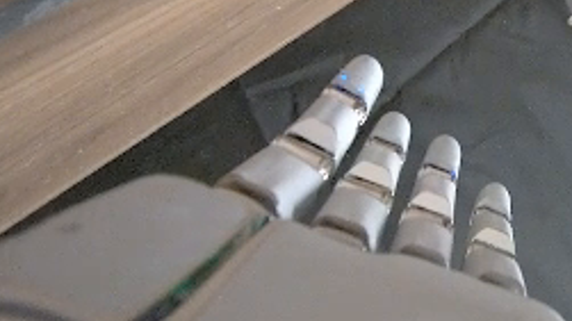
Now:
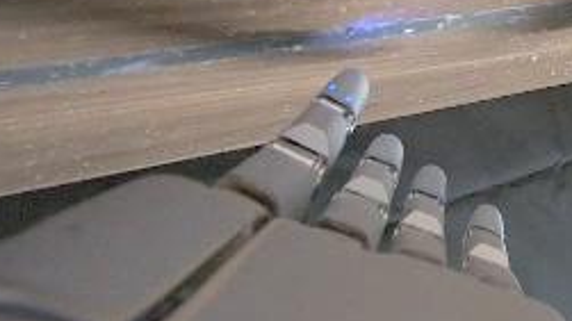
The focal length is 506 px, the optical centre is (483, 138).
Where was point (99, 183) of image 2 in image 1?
[105, 179]
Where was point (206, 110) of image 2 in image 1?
[149, 46]
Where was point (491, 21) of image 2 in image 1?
out of view
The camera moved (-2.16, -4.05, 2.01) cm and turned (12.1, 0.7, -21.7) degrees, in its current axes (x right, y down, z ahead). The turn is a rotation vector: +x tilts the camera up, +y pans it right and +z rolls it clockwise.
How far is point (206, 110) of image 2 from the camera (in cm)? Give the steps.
Same point in image 1: (149, 46)
Lens distortion: small, but non-square pixels can throw off triangulation
Depth by eye ≈ 27.3 cm
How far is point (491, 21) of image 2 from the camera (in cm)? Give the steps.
Same point in image 1: out of view, so can't triangulate
Depth by eye ≈ 24.1 cm
